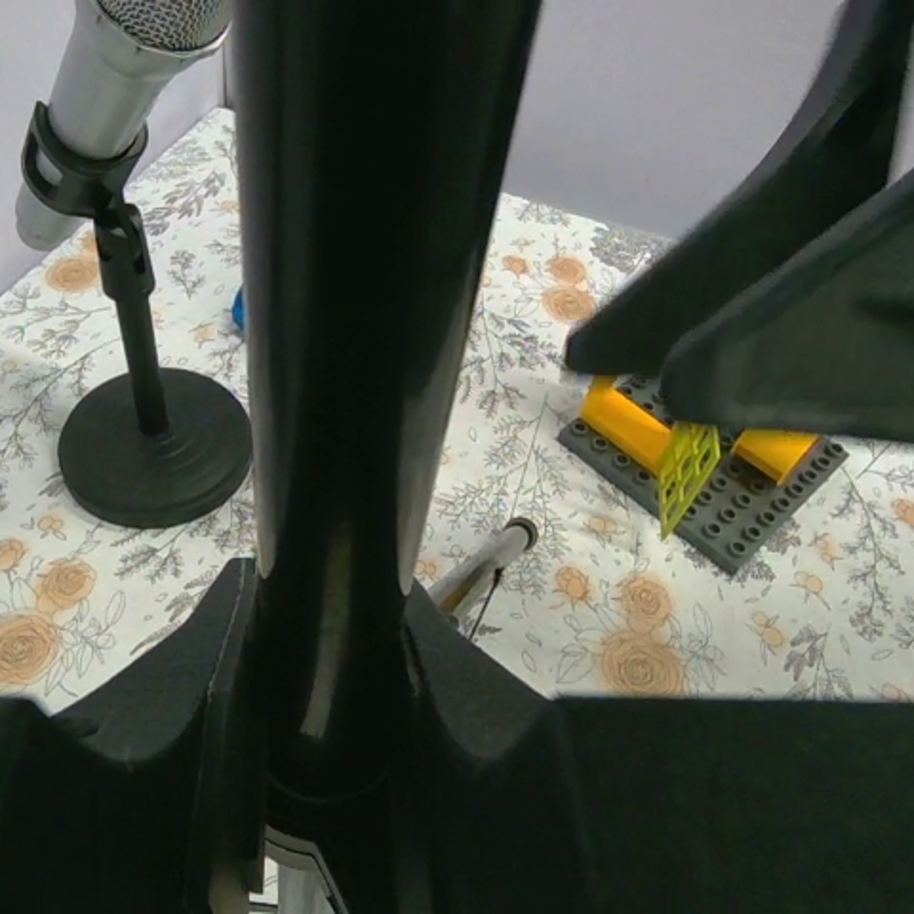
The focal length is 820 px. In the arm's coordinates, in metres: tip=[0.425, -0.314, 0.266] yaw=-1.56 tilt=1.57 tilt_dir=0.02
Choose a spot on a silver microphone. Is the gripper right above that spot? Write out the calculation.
Silver microphone: at (170, 42)
Going straight down, the gripper lands at: (308, 894)
Error right in the image ≈ -0.049 m
Error up in the image ≈ 0.168 m
Image right, in the arm's axes = (cos(yaw), sin(yaw)) = (cos(-1.56), sin(-1.56)) = (0.011, -1.000)
Image up, in the arm's axes = (-sin(yaw), cos(yaw)) = (1.000, 0.011)
Move = error right × image right + error up × image up = -0.049 × (0.011, -1.000) + 0.168 × (1.000, 0.011) = (0.167, 0.051) m
New position = tip + move = (0.425, -0.314) + (0.167, 0.051) = (0.592, -0.263) m
Distance to move = √(0.167² + 0.051²) = 0.175 m
Lined up (within 0.02 m)? 0.175 ≥ 0.02, so no
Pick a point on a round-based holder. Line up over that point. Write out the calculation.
Round-based holder: at (147, 480)
Going straight down, the gripper lands at: (308, 894)
Error right in the image ≈ -0.096 m
Error up in the image ≈ 0.204 m
Image right, in the arm's axes = (cos(yaw), sin(yaw)) = (cos(-1.56), sin(-1.56)) = (0.011, -1.000)
Image up, in the arm's axes = (-sin(yaw), cos(yaw)) = (1.000, 0.011)
Move = error right × image right + error up × image up = -0.096 × (0.011, -1.000) + 0.204 × (1.000, 0.011) = (0.203, 0.098) m
New position = tip + move = (0.425, -0.314) + (0.203, 0.098) = (0.628, -0.216) m
Distance to move = √(0.203² + 0.098²) = 0.225 m
Lined up already (within 0.02 m)? 0.225 ≥ 0.02, so no
